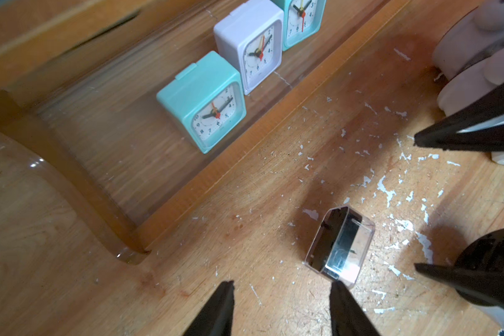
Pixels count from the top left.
- Tell me which way, left or right, the TCP should go for the white square clock @ column 247, row 33.
= left
- Operator check: the teal square clock @ column 202, row 98 left or right of TCP?
= left
- wrist camera vertical offset from the tool axis to the white square clock @ column 247, row 33
Give it in meters. A rough figure will do.
= up: 0.11
